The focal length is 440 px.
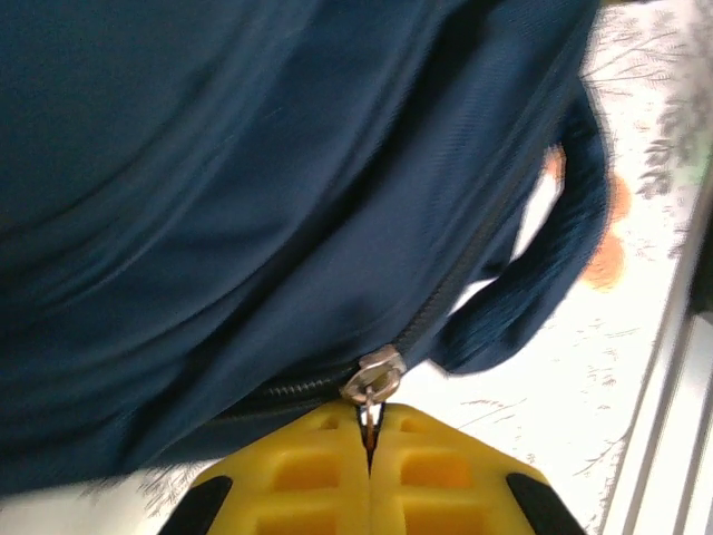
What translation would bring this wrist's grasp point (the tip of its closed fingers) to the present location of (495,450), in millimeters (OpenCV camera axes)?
(20, -4, -23)

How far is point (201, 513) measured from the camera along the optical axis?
0.186ft

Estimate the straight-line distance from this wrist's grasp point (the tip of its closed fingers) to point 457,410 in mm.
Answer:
116

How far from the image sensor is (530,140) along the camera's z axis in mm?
109

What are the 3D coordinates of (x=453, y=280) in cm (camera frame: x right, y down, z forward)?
(2.2, 0.3, 10.3)

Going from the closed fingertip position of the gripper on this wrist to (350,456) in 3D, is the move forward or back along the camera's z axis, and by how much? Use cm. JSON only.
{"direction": "back", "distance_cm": 2.4}

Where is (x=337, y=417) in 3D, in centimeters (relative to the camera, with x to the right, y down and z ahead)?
(-0.5, 2.9, 8.4)

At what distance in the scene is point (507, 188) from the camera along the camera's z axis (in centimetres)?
10.7

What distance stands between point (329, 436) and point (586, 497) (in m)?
0.193

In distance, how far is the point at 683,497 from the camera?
22.5 centimetres

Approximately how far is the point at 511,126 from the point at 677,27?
0.287m

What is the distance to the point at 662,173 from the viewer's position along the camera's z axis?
0.864 ft

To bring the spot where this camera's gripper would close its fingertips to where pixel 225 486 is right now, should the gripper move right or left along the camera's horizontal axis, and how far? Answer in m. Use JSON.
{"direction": "left", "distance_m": 0.021}

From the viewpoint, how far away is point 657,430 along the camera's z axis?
228mm

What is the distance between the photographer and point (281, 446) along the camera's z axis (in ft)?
0.240

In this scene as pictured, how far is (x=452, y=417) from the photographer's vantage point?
19.6 cm

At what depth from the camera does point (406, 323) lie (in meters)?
0.102

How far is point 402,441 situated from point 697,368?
0.252 metres

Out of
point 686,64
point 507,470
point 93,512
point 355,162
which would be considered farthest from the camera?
point 686,64

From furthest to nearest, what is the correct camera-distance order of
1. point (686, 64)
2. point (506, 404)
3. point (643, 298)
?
point (686, 64) → point (643, 298) → point (506, 404)

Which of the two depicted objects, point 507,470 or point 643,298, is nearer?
point 507,470

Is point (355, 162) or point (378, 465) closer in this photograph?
point (378, 465)

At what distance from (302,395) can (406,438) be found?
0.092 ft

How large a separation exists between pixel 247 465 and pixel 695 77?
0.366 metres

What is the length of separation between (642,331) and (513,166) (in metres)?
0.184

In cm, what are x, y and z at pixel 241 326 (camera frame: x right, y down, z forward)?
(-2.5, 1.2, 9.1)

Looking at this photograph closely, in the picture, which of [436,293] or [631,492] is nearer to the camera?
[436,293]
